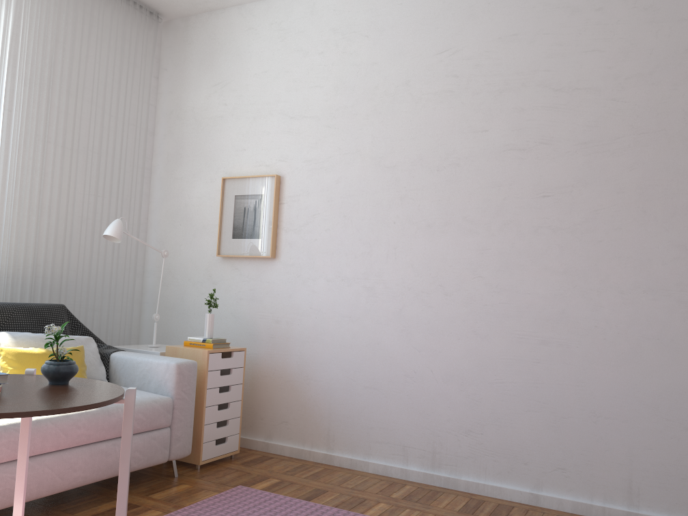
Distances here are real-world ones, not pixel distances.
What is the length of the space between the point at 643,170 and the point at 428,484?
6.31 ft

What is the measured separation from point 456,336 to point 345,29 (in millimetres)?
1971

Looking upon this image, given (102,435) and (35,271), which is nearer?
(102,435)

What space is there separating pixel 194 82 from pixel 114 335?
182cm

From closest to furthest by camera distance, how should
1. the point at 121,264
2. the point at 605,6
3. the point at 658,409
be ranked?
1. the point at 658,409
2. the point at 605,6
3. the point at 121,264

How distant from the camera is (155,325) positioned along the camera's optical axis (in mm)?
3753

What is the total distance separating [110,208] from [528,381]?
2.80 meters

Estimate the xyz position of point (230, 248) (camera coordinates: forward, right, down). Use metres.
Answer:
(3.93, -0.74, -0.06)

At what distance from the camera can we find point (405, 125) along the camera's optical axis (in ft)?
11.4

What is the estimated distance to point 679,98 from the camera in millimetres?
2854

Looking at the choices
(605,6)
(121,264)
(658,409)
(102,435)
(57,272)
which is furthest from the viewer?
(121,264)

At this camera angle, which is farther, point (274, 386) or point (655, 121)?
point (274, 386)

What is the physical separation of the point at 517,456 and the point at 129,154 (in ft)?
10.0

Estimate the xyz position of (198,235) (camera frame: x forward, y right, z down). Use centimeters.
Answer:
(411, -99, -15)

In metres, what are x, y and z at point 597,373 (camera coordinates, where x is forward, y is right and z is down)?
(2.90, 1.22, 0.55)

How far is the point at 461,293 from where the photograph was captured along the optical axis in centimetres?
325

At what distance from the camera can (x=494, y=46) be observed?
10.8 ft

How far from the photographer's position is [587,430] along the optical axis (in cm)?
290

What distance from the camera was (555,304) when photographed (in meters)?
3.02

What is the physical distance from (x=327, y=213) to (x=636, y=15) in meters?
1.91

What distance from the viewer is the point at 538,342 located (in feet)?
9.97

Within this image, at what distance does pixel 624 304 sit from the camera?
2.88m

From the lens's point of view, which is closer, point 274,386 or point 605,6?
point 605,6
